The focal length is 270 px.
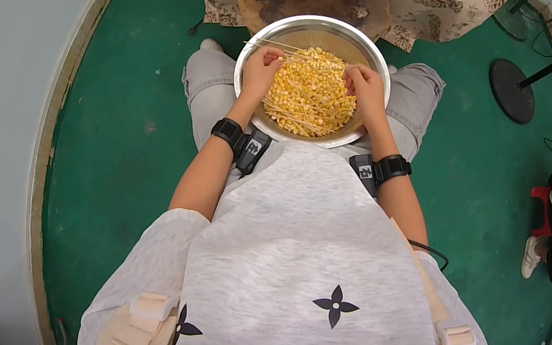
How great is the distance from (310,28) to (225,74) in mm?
215

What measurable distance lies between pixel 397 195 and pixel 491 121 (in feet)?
3.833

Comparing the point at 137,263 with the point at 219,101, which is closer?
the point at 137,263

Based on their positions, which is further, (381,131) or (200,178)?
(381,131)

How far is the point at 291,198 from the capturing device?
35.1 centimetres

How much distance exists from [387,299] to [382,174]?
0.808ft

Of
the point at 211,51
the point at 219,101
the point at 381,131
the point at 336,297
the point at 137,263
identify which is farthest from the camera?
the point at 211,51

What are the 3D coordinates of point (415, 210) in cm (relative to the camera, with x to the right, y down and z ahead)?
(21.0, 5.8, 35.9)

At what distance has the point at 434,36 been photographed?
0.807 meters

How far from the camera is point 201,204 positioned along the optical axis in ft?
1.141

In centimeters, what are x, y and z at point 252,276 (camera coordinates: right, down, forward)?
(-2.0, 8.5, 20.5)

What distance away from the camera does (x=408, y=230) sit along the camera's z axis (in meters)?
0.350

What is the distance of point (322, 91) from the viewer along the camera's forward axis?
0.537 metres

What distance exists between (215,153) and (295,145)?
0.388 feet

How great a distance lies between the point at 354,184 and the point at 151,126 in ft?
3.274

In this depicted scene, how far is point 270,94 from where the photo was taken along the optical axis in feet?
1.816

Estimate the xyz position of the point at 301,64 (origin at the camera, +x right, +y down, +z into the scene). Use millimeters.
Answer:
(55, -243, 559)

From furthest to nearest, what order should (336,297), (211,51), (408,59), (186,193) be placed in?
(408,59) → (211,51) → (186,193) → (336,297)

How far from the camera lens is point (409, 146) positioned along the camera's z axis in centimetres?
46.9

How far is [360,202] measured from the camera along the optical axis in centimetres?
35.8

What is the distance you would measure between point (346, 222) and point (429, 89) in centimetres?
40.8

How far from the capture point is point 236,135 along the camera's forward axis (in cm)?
41.0

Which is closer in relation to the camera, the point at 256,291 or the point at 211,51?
the point at 256,291
